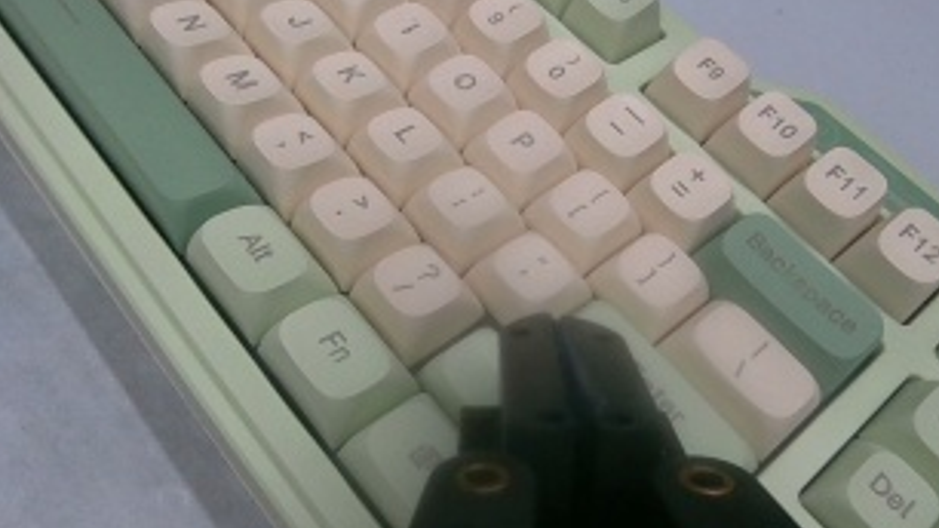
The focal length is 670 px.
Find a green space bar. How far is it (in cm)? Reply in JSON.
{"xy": [185, 182], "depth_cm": 11.7}
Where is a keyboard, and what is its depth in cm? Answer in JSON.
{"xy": [357, 170], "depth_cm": 12.9}
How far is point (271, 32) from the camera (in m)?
0.137
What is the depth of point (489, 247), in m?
0.123
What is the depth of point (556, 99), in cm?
13.8
